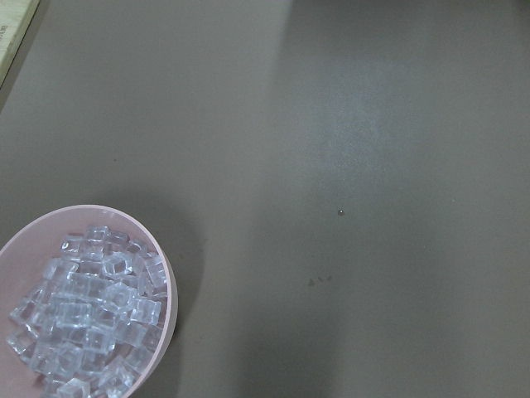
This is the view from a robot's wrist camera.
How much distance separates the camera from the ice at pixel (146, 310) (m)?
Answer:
The ice at pixel (146, 310) appears at a camera distance of 0.383 meters.
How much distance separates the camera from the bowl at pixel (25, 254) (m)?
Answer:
The bowl at pixel (25, 254) appears at a camera distance of 0.403 meters.
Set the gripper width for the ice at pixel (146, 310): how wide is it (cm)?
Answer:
The width of the ice at pixel (146, 310) is 2.7 centimeters.
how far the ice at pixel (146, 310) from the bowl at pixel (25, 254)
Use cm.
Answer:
Measured in 3D, the distance from the ice at pixel (146, 310) to the bowl at pixel (25, 254) is 14.5 centimeters.
